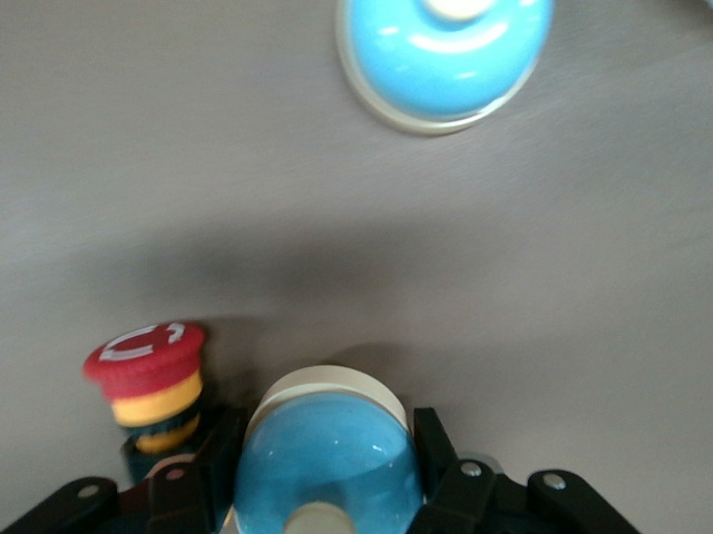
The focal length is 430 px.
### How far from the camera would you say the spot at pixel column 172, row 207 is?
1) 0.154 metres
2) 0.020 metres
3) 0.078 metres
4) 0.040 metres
1

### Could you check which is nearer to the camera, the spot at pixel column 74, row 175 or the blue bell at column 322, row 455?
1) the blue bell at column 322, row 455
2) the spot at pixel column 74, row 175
1

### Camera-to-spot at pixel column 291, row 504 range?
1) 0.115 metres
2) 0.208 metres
1

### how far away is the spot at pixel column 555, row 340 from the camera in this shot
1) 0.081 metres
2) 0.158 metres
2

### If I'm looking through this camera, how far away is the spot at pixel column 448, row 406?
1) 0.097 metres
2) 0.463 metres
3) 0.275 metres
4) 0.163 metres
4

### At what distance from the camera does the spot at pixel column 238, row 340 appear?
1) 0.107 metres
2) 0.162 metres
2

